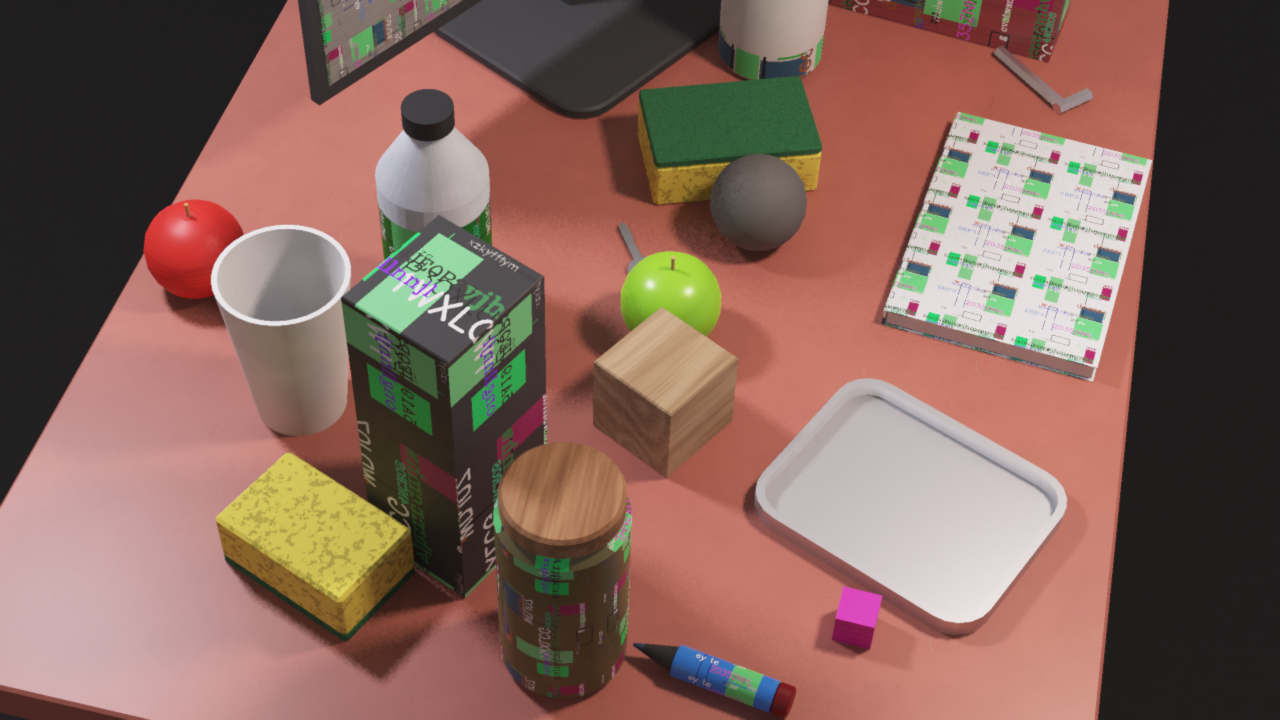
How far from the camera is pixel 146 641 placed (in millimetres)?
1067

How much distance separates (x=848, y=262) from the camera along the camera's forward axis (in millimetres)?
1268

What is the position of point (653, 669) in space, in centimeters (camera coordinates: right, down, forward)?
(0.7, 16.8, 106.4)

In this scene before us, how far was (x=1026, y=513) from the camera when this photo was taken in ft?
3.727

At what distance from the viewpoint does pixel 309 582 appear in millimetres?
1048

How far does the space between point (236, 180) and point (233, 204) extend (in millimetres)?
23

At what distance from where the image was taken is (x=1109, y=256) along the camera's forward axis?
1.259 m

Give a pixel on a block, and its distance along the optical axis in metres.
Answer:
[664,391], 1.116 metres

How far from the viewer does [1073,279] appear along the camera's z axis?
1244 millimetres

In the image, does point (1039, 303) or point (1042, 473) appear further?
point (1039, 303)

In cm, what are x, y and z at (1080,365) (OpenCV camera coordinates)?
(27.1, 0.3, 120.3)

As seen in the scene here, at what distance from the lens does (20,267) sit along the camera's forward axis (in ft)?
8.073

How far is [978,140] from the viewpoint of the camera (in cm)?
132.7

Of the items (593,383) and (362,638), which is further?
(593,383)

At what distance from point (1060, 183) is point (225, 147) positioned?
1.840 ft

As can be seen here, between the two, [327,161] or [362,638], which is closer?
[362,638]

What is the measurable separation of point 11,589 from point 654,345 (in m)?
0.386

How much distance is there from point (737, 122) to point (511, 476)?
411mm

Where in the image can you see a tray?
(911, 505)
